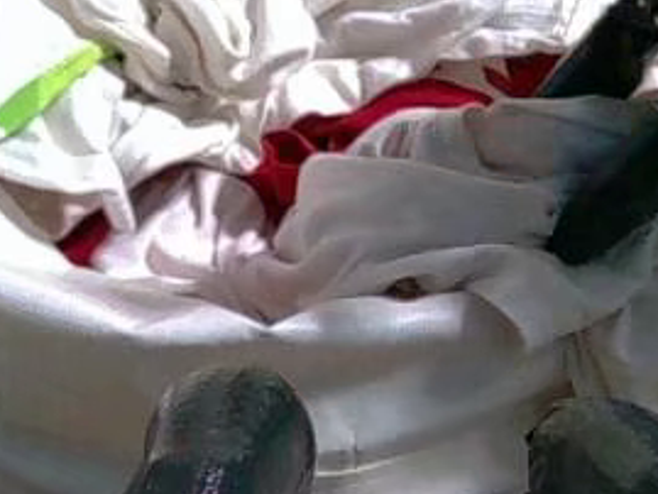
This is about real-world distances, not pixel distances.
The vector from the spot at (233, 380) to the spot at (424, 258) has a length of 20.5 centimeters.
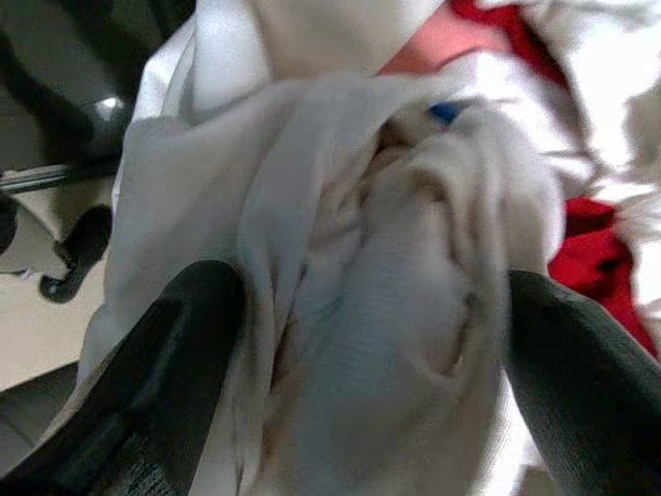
The vector from the spot at (558, 444) to the spot at (445, 344) has a length of 2.6 centimeters.
